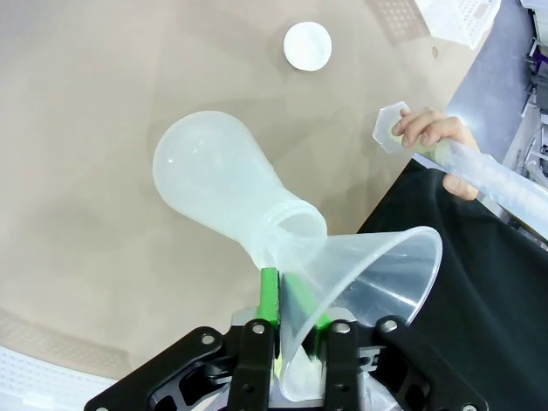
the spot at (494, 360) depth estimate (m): 0.255
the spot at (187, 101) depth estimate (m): 0.274
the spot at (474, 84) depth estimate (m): 1.992
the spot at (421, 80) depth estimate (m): 0.414
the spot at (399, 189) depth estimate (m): 0.479
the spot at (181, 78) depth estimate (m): 0.261
